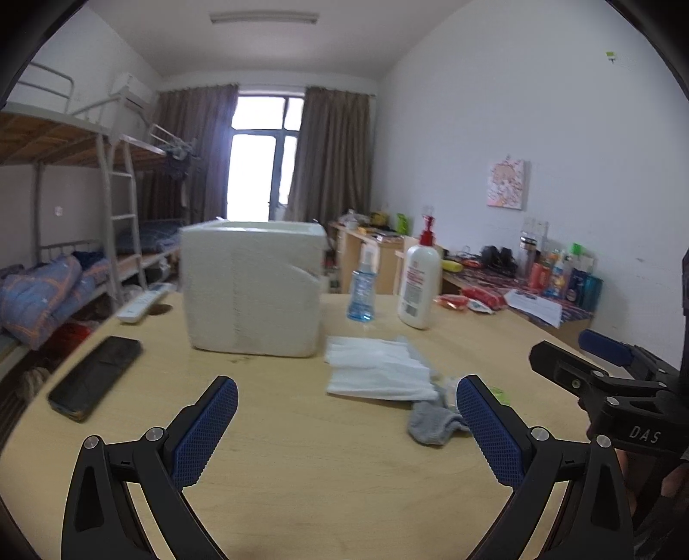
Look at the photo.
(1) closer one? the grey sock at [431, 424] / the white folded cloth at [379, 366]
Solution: grey sock
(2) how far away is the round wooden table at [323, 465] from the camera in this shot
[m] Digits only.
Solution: 0.186
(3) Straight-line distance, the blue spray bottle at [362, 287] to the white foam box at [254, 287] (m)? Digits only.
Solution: 0.210
